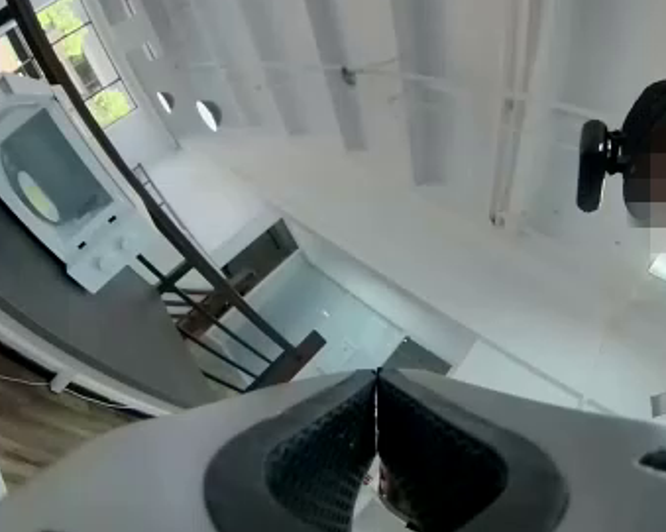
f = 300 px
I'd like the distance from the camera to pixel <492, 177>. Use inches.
Close to 104.9 in.

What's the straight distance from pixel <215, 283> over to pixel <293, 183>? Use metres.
roughly 3.119 m

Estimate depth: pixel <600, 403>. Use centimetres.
Roughly 180.9 cm from the viewpoint.

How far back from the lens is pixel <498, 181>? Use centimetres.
About 264.9 cm from the camera.

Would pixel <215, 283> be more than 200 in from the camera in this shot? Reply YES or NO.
NO

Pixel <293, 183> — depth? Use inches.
It's about 182.9 in away.

